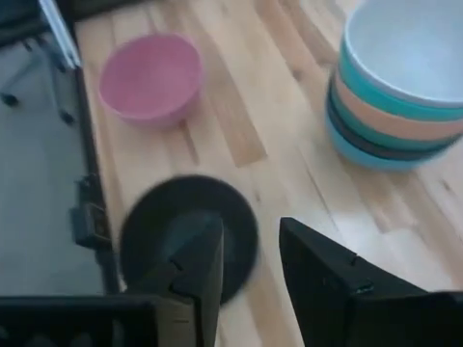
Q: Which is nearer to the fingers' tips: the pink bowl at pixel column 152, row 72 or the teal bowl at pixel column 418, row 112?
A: The teal bowl
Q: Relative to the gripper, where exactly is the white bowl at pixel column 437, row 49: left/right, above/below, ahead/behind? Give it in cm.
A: Right by 21.4 cm, up by 6.5 cm, forward by 25.2 cm
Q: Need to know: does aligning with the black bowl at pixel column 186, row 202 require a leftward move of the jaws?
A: Yes
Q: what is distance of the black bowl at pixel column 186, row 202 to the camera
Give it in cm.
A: 37.7 cm
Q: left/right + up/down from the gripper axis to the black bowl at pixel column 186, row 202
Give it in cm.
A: Left by 5.2 cm, down by 10.8 cm
